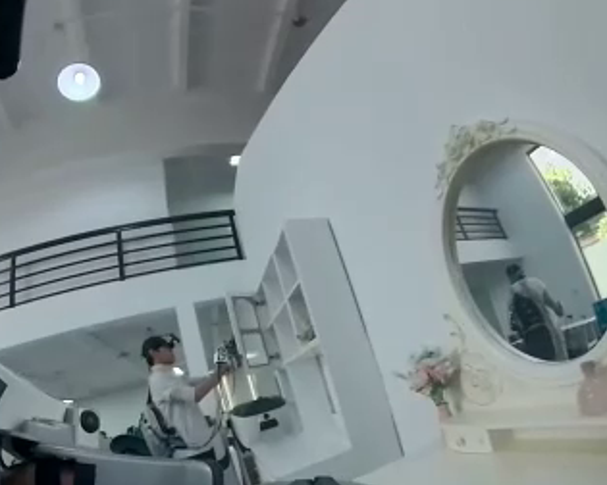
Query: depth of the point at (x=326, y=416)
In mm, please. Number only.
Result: 1527
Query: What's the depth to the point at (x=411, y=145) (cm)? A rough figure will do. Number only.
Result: 99
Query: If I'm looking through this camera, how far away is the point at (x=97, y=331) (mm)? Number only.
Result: 3098
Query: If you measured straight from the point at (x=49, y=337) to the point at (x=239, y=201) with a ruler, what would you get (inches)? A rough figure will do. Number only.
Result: 113
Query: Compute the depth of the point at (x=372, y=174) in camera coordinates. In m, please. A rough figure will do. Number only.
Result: 1.22
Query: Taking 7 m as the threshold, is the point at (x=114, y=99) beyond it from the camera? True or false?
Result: false
